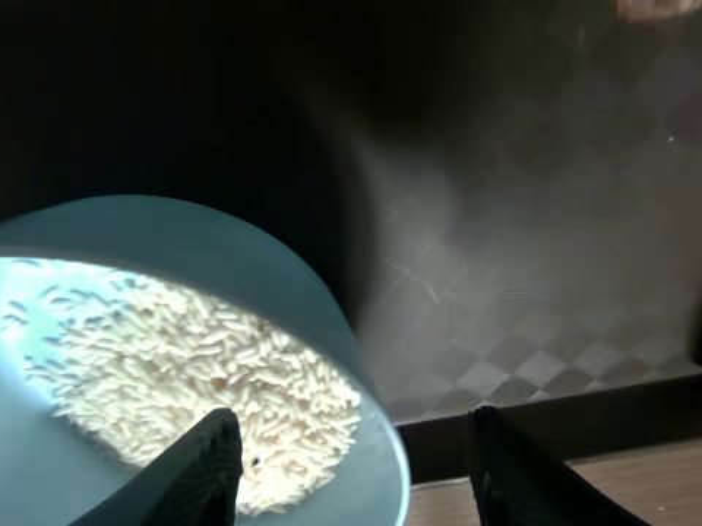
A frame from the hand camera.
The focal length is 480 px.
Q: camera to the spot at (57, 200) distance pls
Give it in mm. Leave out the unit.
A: 112
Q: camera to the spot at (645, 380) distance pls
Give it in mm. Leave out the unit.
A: 149
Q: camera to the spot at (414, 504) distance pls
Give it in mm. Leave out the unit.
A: 184
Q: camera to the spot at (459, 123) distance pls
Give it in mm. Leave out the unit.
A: 105
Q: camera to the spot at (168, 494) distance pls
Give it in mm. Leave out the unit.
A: 62
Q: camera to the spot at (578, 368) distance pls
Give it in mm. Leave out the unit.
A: 146
